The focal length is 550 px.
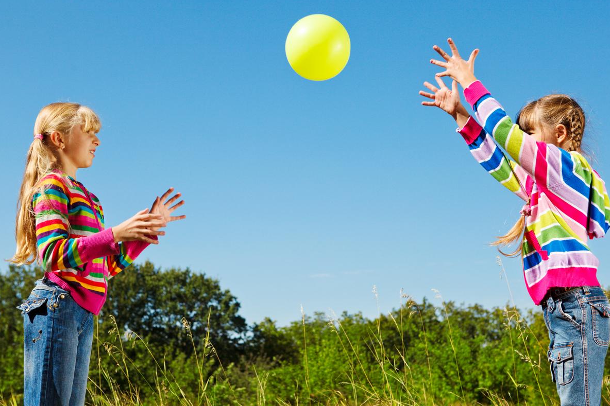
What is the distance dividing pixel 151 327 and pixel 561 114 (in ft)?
50.6

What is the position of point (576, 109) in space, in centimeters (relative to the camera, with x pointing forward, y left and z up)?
(288, -143, 49)

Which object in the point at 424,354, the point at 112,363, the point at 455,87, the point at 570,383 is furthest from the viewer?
the point at 112,363

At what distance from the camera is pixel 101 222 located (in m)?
3.05

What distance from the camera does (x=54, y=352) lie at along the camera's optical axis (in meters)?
2.52

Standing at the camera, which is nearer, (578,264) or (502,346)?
(578,264)

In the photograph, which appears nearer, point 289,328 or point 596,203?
point 596,203

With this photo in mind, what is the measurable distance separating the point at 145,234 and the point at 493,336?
42.2ft

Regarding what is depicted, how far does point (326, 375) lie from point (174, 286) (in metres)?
7.26

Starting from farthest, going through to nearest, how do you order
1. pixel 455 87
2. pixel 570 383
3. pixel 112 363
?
pixel 112 363 → pixel 455 87 → pixel 570 383

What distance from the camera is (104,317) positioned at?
52.3ft

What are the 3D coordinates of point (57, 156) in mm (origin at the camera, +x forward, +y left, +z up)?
(3003, 1355, 257)

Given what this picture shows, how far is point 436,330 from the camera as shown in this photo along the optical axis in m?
13.1

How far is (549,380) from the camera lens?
1002 centimetres

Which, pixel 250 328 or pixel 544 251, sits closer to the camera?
pixel 544 251

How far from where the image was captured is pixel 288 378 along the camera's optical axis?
1242cm

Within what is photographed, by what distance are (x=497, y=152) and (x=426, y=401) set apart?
6.45ft

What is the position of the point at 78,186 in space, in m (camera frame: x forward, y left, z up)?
(2.89, 1.20, 0.09)

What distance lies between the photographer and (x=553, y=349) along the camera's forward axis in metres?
2.47

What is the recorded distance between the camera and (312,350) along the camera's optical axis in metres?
13.2

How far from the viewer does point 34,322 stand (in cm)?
257

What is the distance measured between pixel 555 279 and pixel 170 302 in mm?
15271

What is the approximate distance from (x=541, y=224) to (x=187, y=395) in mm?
3704
